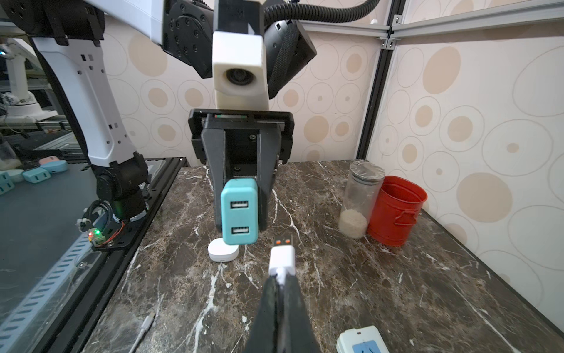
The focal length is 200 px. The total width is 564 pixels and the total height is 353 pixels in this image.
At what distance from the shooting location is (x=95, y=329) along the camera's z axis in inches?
11.41

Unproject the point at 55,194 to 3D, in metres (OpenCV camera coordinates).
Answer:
(-0.618, 0.049, 0.538)

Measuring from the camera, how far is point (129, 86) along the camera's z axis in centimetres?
62.4

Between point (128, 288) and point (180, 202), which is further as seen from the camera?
point (180, 202)

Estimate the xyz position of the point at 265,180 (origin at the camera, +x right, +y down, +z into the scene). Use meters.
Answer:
(-0.013, 0.004, 0.168)

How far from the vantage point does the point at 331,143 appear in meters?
0.83

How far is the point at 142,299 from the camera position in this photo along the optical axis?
326mm

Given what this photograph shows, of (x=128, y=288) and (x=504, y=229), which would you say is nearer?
(x=128, y=288)

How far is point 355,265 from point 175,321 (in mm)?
327

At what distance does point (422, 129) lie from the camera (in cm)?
58.5

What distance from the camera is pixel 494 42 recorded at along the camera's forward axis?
0.41 metres

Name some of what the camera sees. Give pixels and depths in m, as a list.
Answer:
- jar (358, 201): 0.411 m
- red bucket (397, 210): 0.399 m

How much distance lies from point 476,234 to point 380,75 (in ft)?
1.76

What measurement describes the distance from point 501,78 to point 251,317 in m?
0.64

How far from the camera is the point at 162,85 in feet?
2.10

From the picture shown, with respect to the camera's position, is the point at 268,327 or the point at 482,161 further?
the point at 482,161

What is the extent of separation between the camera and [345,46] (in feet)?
2.21

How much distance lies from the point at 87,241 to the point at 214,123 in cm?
45.3
